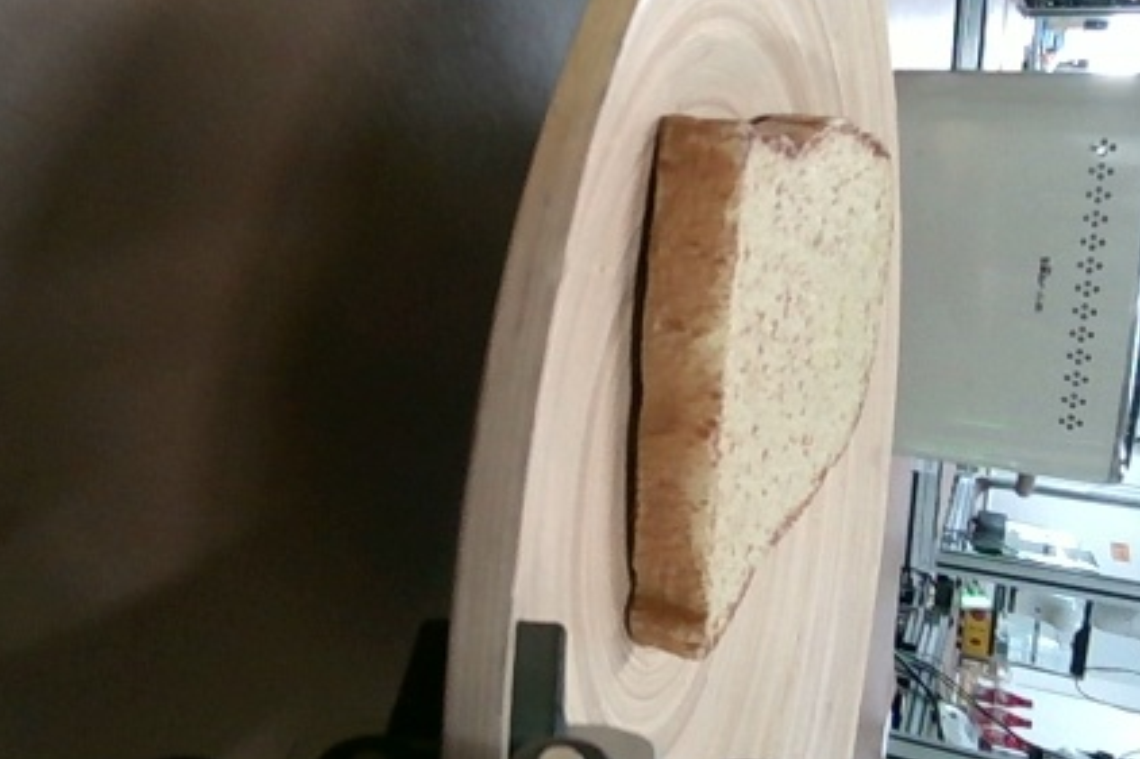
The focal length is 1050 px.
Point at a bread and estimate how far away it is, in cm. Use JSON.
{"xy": [763, 357], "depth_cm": 23.6}
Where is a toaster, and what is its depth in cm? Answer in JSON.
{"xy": [1025, 274], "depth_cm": 61.5}
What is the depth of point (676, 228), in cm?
21.0
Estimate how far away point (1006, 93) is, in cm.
61.8
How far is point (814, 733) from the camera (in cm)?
34.9
